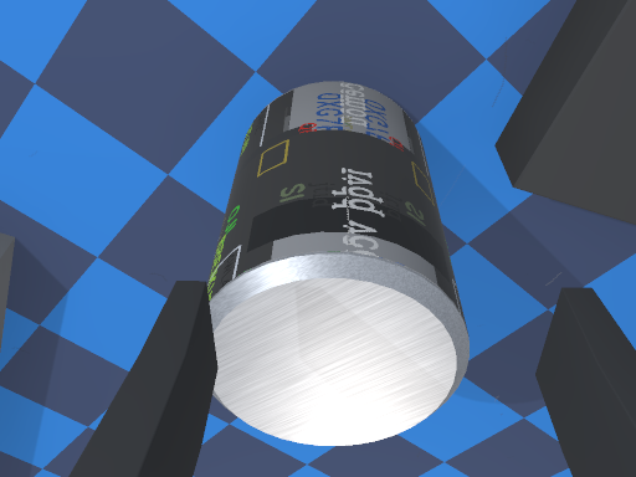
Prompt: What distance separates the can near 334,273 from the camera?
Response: Approximately 14.2 cm.

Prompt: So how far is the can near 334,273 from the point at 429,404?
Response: Approximately 5.3 cm.

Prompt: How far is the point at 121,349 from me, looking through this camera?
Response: Approximately 31.9 cm.

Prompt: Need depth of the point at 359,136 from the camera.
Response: Approximately 19.1 cm.

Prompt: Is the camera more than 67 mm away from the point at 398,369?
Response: Yes.

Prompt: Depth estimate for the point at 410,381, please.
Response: Approximately 16.3 cm.

